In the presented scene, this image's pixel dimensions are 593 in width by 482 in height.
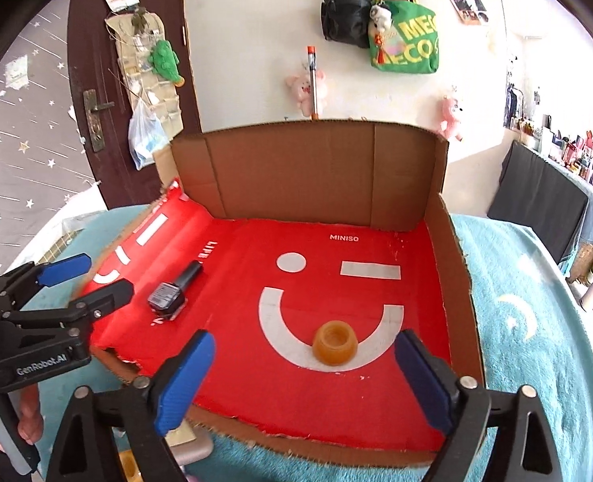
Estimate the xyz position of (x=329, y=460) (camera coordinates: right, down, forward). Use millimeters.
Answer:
(16, 114, 88)

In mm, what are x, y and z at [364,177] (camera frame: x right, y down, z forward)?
(78, -75, 269)

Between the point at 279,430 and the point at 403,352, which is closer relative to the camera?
the point at 403,352

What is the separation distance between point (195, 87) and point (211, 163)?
1272mm

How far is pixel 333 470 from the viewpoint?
10.8 centimetres

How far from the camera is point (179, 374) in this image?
73 mm

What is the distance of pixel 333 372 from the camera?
169mm

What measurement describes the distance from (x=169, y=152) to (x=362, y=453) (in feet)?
1.335

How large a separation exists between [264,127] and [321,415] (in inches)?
11.45

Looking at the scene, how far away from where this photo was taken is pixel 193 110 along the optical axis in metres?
1.202

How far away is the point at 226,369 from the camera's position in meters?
0.176

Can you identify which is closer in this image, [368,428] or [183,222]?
[368,428]

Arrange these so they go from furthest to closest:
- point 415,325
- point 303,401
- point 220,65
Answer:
point 220,65
point 415,325
point 303,401

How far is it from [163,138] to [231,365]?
1032 millimetres

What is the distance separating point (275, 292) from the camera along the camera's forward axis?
0.239 m

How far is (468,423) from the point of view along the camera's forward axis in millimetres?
41

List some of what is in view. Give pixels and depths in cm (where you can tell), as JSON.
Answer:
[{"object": "teal cloth", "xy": [522, 307]}, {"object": "grey case", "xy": [192, 446], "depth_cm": 11.1}]

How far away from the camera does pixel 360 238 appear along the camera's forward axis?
0.296 metres
